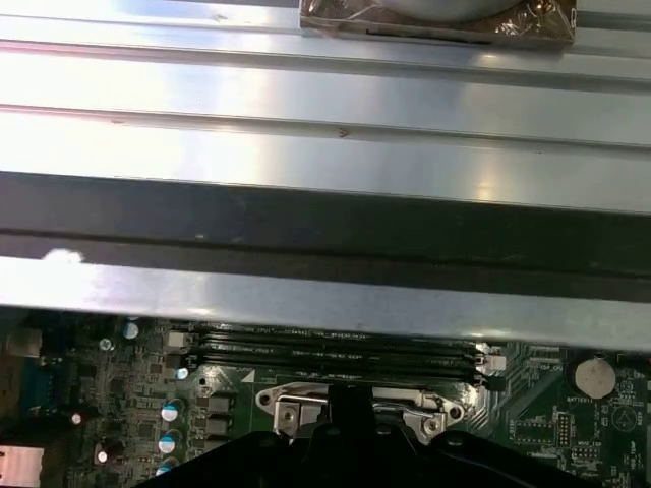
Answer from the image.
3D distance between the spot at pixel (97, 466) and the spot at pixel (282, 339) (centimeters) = 11.1
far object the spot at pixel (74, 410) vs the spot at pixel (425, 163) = spot at pixel (425, 163)
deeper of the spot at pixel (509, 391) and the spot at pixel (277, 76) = spot at pixel (277, 76)
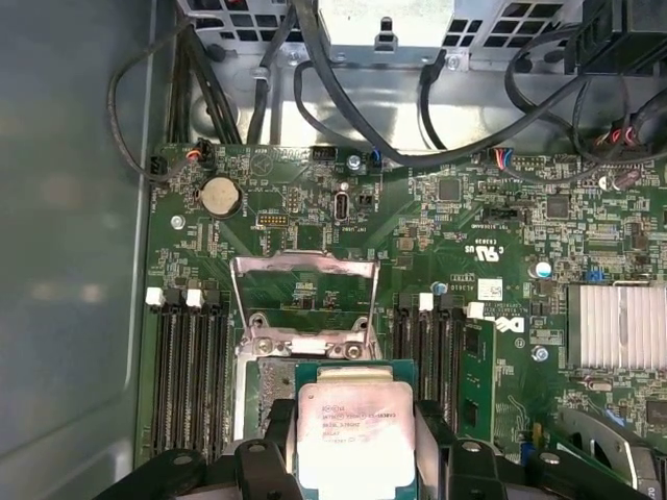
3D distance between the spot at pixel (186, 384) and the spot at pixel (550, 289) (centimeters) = 19.7
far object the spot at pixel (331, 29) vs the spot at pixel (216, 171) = spot at pixel (216, 171)
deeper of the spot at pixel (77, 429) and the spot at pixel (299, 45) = spot at pixel (299, 45)
